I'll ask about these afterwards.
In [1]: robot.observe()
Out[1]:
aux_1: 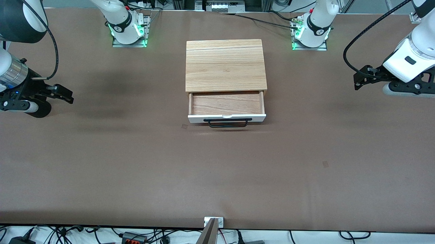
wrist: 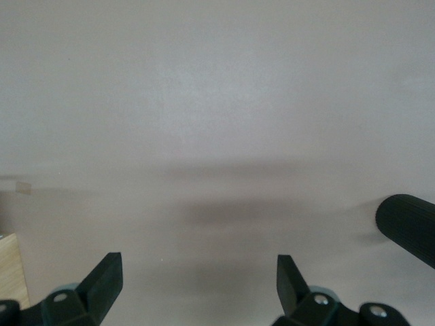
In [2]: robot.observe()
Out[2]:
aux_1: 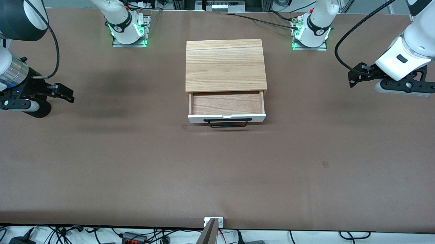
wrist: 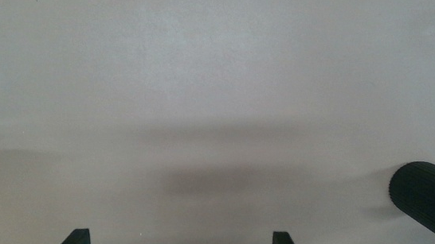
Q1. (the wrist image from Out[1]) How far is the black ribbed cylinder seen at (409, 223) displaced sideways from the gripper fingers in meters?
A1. Right: 0.33m

